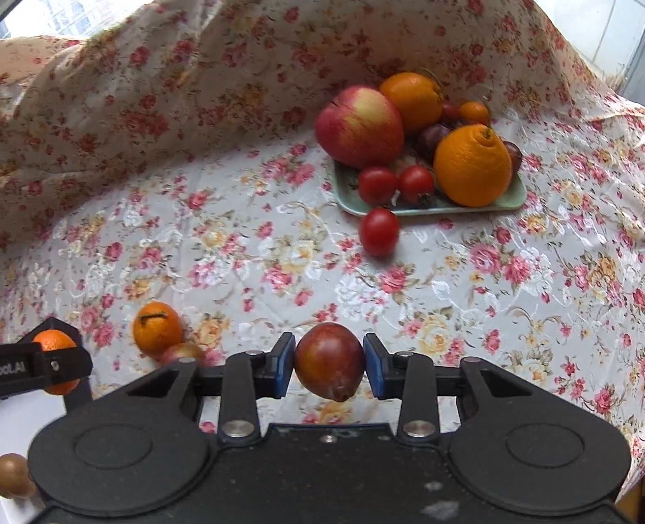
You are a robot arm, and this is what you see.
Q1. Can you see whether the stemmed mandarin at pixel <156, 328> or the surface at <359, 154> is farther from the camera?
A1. The surface at <359, 154>, by depth.

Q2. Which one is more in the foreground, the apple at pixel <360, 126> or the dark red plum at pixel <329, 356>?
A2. The dark red plum is the nearer one.

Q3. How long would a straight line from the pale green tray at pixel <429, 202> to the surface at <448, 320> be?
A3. I get 9.6 cm.

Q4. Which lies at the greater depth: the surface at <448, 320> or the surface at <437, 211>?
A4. Probably the surface at <437, 211>.

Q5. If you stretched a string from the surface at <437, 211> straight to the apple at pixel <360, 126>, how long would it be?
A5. Around 9.2 cm.

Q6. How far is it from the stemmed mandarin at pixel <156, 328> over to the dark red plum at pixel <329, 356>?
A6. approx 14.4 cm

